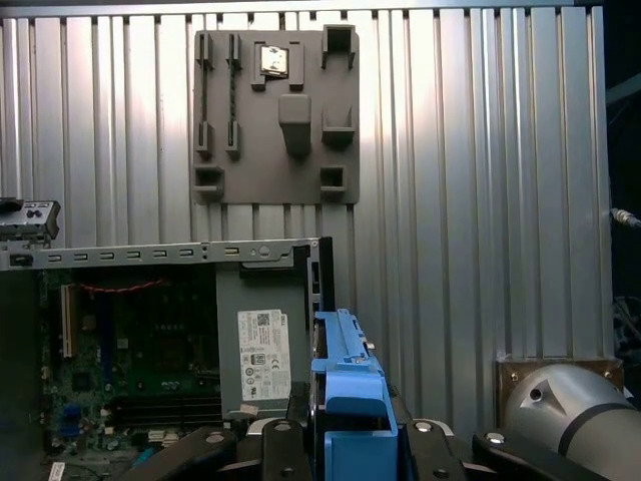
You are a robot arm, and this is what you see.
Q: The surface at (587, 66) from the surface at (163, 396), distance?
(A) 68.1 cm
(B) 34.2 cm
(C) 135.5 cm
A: (A)
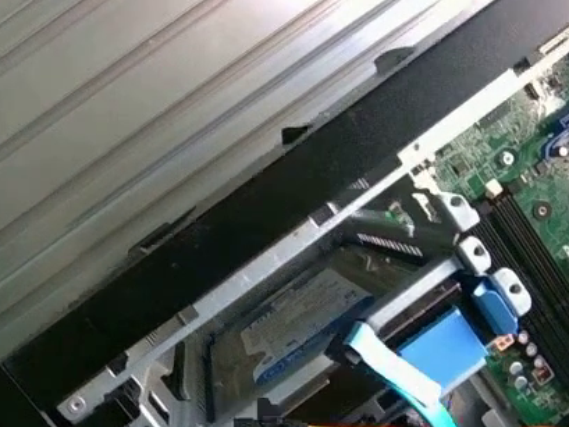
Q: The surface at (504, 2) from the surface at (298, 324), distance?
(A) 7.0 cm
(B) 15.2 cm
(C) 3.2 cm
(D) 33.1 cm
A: (B)
